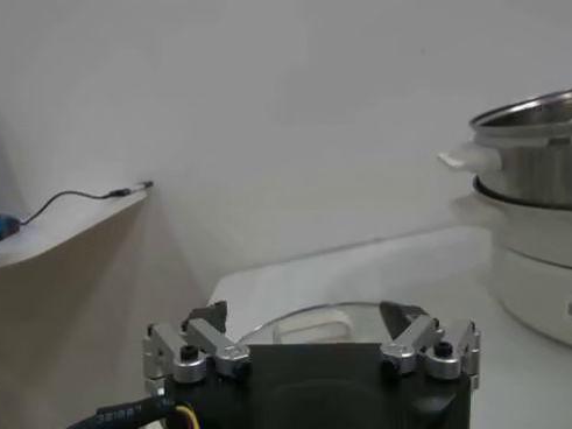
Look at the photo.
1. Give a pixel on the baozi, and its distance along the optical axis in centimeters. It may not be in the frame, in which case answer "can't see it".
can't see it
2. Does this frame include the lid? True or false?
True
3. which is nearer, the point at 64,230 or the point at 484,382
Going with the point at 484,382.
